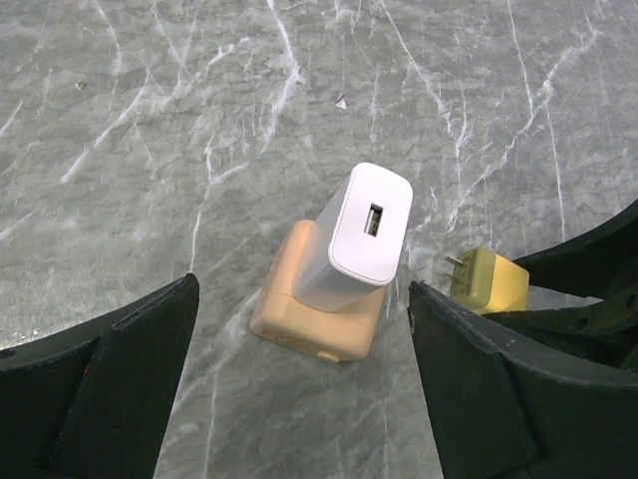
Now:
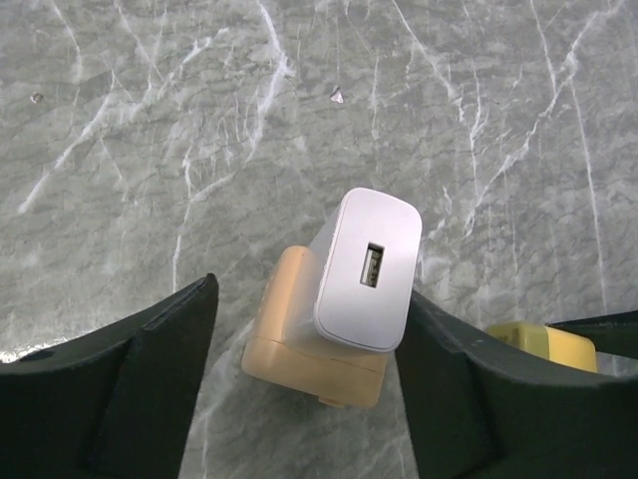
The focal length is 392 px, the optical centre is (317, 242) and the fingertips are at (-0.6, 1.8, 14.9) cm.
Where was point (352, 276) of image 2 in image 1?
[358, 226]
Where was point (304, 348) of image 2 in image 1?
[310, 301]
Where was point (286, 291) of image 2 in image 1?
[296, 255]
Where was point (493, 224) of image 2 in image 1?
[473, 222]
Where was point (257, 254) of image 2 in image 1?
[266, 233]
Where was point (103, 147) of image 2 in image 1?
[136, 131]
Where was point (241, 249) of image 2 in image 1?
[253, 228]
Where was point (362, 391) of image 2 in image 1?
[356, 342]
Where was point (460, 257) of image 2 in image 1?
[442, 249]
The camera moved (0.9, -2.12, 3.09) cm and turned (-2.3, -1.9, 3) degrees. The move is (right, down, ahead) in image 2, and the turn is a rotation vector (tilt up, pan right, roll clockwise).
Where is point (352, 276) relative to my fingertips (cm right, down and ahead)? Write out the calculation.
Same point in image 1: (358, 226)
Lens distortion: small
Corrected for the turn = (358, 226) rotated by (2.3, 1.9, -3) degrees = (370, 208)
Shift in y = 208 − 276 = -68 px
Pixels from centre = 208 − 242 = -34 px
Depth = (focal length × move down − pixels from centre × move ahead) / shift = (392 × (-2.12) − (-34) × 3.09) / (-68) = (-831.04 − (-105.06)) / (-68) = -725.98 / (-68) = 10.7 cm
Right of the camera = (x − centre x) × depth / focal length = (352 − 317) × 10.7 / 392 = 1.0 cm
Down from the camera = (y − centre y) × depth / focal length = (276 − 242) × 10.7 / 392 = 0.9 cm
From the fingertips = (right, down, depth) − fingertips = (1.0, 0.9, 10.7) − (-0.6, 1.8, 14.9) = (1.6, -0.9, -4.2) cm
Is that point where the fingertips would close? no
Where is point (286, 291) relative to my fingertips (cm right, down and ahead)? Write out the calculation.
Same point in image 1: (296, 255)
Lens distortion: small
Corrected for the turn = (296, 255) rotated by (2.3, 1.9, -3) degrees = (309, 240)
Shift in y = 240 − 291 = -51 px
Pixels from centre = 240 − 242 = -2 px
Depth = (focal length × move down − pixels from centre × move ahead) / shift = (392 × (-2.12) − (-2) × 3.09) / (-51) = (-831.04 − (-6.18)) / (-51) = -824.86 / (-51) = 16.2 cm
Right of the camera = (x − centre x) × depth / focal length = (286 − 317) × 16.2 / 392 = -1.3 cm
Down from the camera = (y − centre y) × depth / focal length = (291 − 242) × 16.2 / 392 = 2.0 cm
From the fingertips = (right, down, depth) − fingertips = (-1.3, 2.0, 16.2) − (-0.6, 1.8, 14.9) = (-0.7, 0.2, 1.3) cm
Is that point where the fingertips would close? maybe
